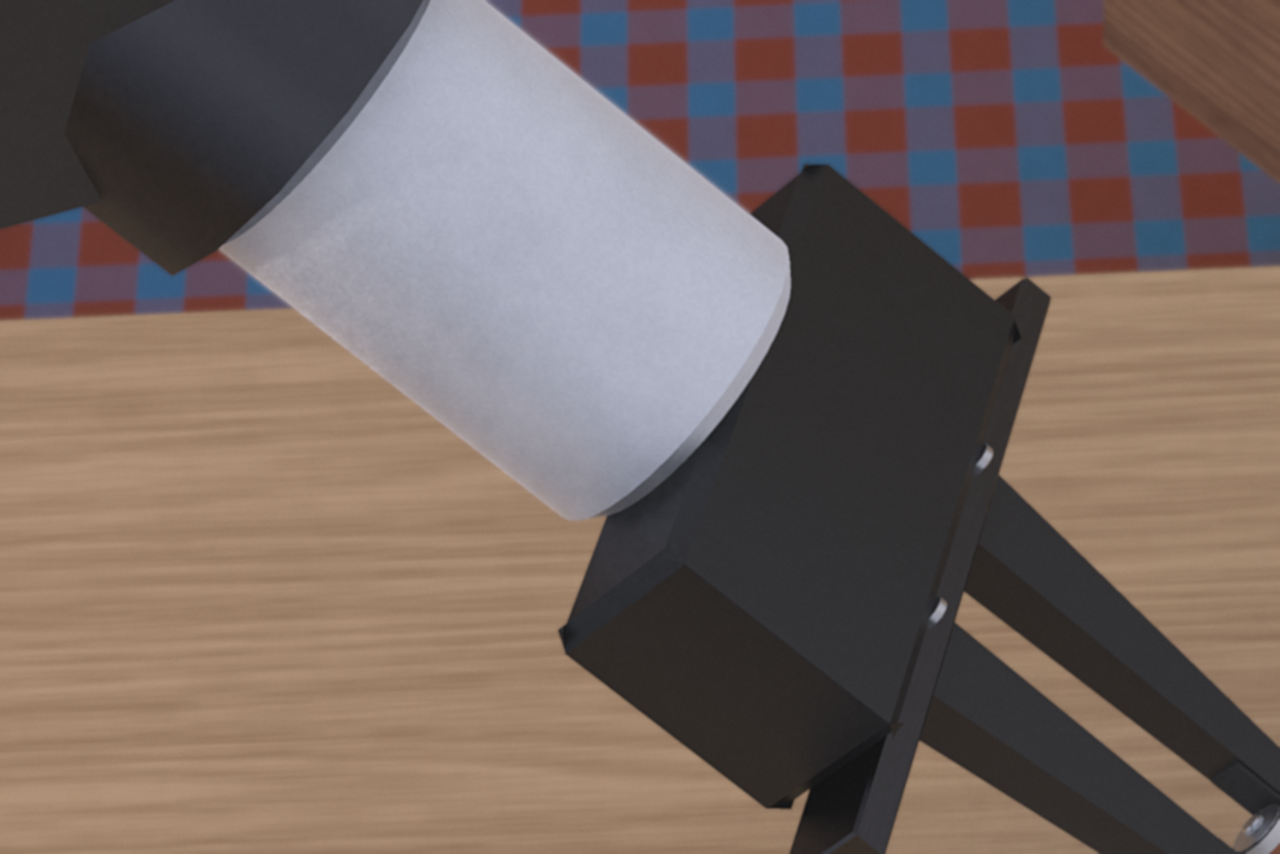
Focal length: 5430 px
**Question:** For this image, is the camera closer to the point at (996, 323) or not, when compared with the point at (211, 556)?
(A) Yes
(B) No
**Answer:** A

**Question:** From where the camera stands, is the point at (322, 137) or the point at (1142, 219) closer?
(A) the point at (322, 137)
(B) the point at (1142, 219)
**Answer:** A

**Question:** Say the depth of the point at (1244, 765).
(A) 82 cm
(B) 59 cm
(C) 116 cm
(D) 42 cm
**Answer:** A

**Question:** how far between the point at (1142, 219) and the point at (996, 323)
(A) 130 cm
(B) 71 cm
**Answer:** A

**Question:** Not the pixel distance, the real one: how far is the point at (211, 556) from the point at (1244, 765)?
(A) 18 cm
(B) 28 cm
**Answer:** B

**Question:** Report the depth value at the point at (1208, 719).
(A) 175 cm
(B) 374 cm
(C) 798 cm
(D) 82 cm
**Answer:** D

